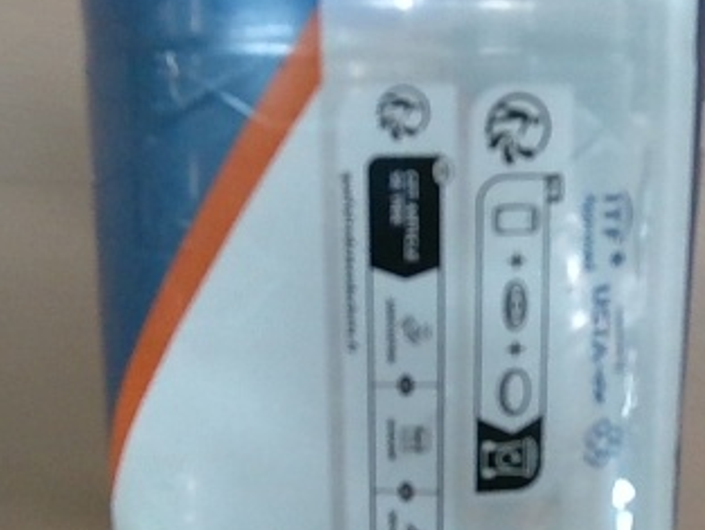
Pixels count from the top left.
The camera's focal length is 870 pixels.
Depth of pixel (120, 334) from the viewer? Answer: about 9.3 centimetres
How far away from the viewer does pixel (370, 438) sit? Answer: about 8.2 centimetres
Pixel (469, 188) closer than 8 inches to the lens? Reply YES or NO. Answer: YES
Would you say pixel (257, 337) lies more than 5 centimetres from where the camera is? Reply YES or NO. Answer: YES
